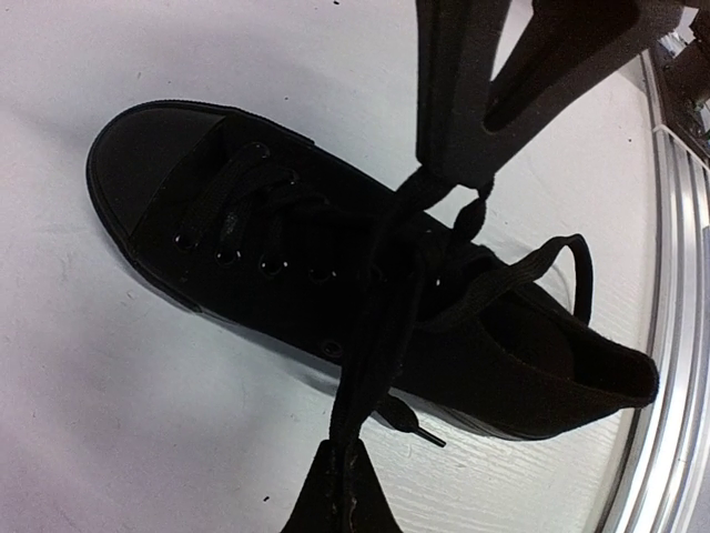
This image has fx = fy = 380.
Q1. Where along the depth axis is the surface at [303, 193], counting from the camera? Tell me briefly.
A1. Somewhere near 0.131 meters.

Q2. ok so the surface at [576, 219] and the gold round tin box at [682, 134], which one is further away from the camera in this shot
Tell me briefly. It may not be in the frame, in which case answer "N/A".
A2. N/A

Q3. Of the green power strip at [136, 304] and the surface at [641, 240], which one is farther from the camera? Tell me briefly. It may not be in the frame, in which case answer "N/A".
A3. N/A

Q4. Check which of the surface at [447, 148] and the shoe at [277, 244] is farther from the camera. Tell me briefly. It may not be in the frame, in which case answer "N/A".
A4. The shoe at [277, 244], by depth.

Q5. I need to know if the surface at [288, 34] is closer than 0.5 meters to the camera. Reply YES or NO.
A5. YES

